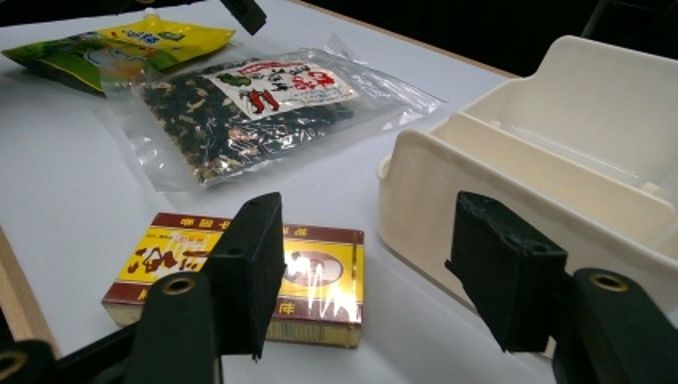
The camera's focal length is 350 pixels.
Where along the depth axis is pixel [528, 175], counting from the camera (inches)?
Around 8.4 in.
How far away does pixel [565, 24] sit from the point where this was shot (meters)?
Around 1.709 m.
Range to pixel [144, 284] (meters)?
The depth is 0.164 m.
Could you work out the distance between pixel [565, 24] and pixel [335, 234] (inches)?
I'd say 81.5 in.
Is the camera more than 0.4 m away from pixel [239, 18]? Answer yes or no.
No.
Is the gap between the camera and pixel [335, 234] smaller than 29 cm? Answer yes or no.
Yes.
